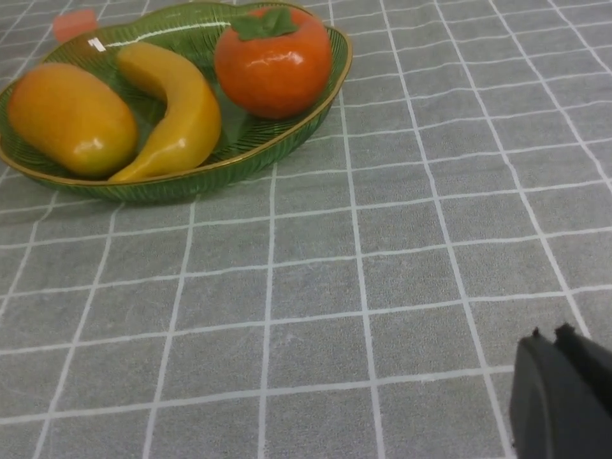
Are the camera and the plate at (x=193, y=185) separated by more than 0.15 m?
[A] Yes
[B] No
A
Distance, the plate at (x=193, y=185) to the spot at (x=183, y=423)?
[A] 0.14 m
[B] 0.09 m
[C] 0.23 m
A
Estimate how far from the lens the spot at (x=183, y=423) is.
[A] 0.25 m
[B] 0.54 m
A
